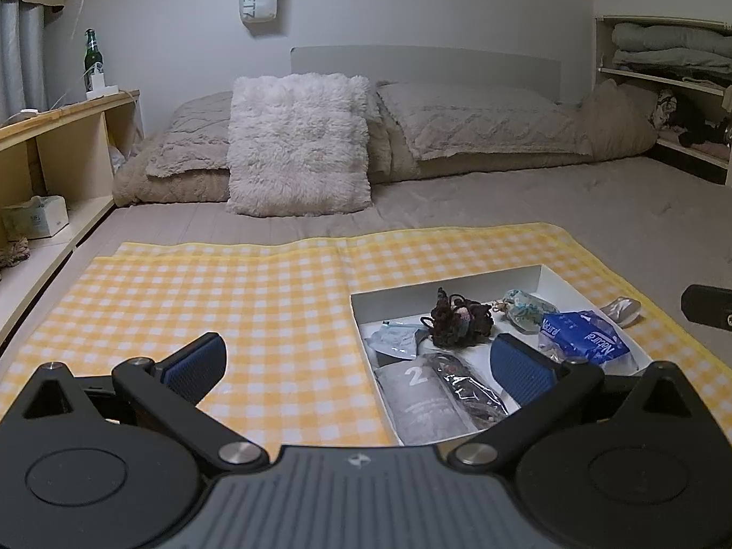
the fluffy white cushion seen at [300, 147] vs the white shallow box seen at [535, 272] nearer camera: white shallow box
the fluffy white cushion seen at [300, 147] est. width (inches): 13.7
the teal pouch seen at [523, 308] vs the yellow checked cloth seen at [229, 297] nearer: teal pouch
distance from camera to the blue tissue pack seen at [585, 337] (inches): 15.5
